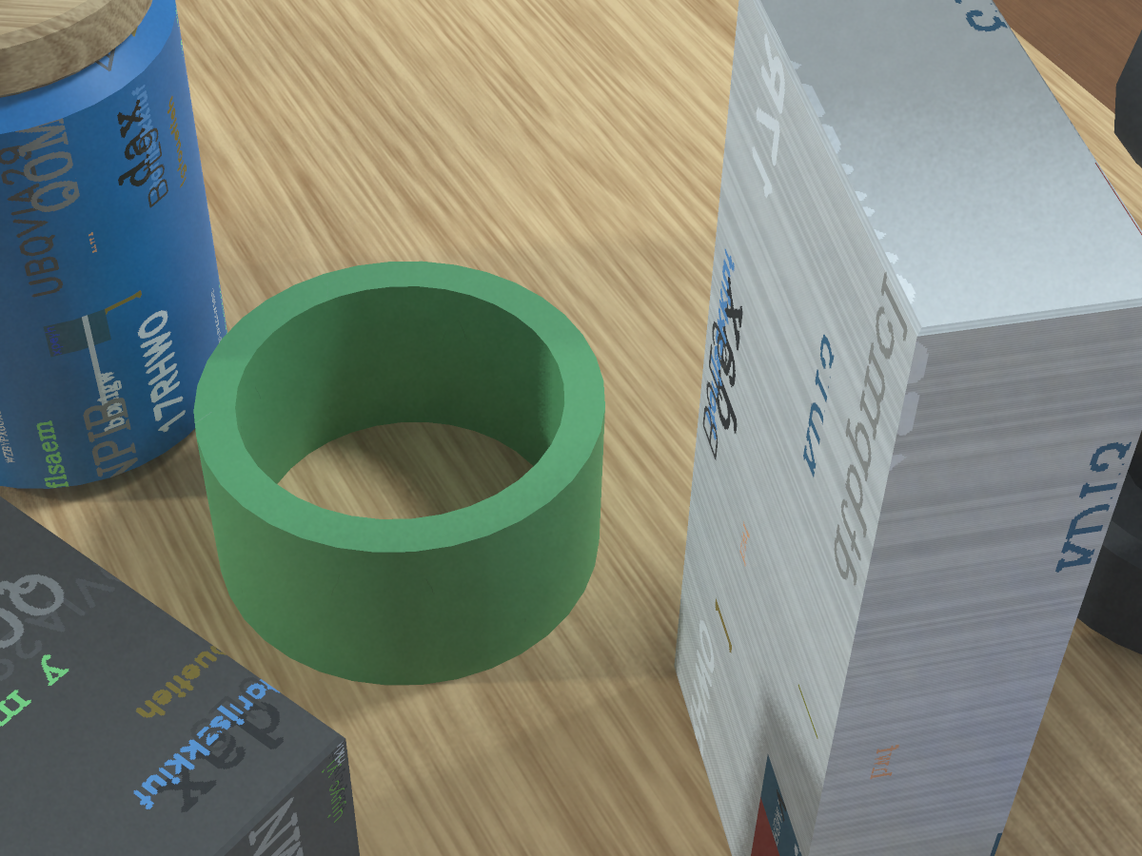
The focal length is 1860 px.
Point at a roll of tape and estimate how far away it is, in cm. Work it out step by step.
Position in the image: (391, 373)
Edges: (399, 262), (399, 684)
Span in the image = 684 - 262 = 422 px
True span ≈ 10.5 cm
Distance from the camera = focal length * true span / span in the image = 1860 * 10.5 / 422 = 46.3 cm
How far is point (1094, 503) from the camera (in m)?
0.279
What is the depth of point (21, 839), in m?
0.263
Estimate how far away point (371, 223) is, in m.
0.549
